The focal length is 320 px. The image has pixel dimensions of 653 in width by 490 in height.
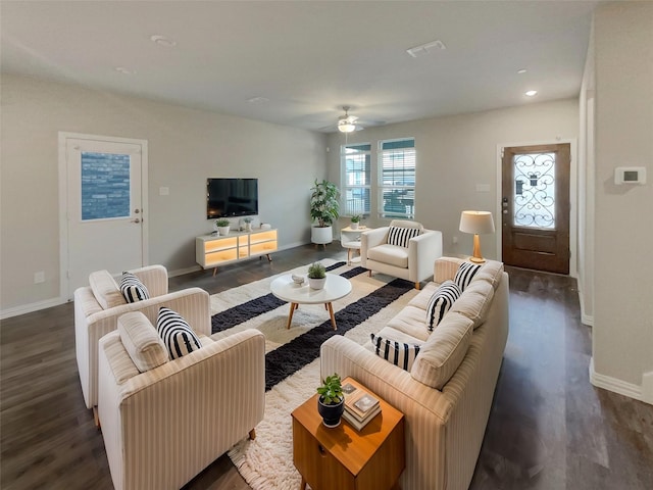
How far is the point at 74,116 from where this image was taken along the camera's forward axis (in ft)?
12.9

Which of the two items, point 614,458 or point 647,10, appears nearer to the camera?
point 614,458

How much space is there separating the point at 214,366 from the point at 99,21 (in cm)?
271

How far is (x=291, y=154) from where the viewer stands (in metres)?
6.83

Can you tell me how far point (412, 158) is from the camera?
6363mm

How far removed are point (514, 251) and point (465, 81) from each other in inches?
115

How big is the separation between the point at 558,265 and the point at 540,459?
4144 millimetres

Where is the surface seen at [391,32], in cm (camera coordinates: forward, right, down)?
(260, 53, -174)

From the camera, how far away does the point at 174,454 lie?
141 centimetres

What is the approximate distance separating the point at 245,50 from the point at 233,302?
269 cm

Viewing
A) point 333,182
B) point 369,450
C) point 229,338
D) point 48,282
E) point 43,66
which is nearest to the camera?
point 369,450

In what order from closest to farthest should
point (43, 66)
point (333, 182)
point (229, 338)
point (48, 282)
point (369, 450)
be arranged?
point (369, 450) < point (229, 338) < point (43, 66) < point (48, 282) < point (333, 182)

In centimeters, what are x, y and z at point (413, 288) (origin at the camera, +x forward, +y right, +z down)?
(431, 119, 59)

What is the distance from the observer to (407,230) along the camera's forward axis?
485 cm

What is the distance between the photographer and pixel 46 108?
12.2ft

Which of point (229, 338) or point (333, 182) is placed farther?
point (333, 182)

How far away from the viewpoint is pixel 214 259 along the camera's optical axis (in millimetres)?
5176

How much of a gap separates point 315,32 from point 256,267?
3731mm

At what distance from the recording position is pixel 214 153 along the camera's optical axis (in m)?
5.45

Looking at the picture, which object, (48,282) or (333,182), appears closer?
(48,282)

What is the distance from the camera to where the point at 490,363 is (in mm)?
1861

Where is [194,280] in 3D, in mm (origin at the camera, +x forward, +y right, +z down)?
(4816, -2009, 535)

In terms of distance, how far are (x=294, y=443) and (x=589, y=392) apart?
2.12 meters
